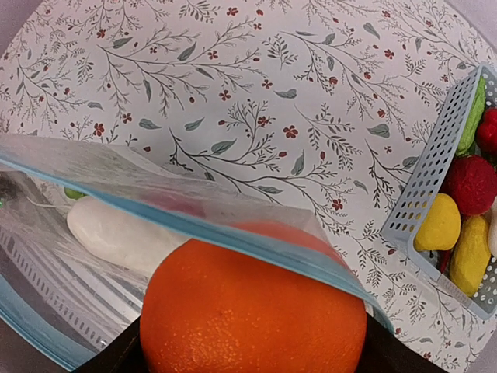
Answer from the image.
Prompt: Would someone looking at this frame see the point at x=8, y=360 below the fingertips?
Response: yes

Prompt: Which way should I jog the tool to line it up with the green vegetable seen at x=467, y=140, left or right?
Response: right

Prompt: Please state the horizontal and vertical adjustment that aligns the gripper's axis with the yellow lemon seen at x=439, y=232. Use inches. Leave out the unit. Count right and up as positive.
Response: [+8.0, -2.3]

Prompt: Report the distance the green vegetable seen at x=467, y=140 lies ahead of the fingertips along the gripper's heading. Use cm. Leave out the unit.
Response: 18.7

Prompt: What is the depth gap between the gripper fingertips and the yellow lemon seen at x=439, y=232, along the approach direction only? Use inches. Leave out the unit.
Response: 4.9

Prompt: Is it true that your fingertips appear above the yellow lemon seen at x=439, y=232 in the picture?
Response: no

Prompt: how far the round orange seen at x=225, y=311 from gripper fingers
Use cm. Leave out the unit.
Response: 4.2

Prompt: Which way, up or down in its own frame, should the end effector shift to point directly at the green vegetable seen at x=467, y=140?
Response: up

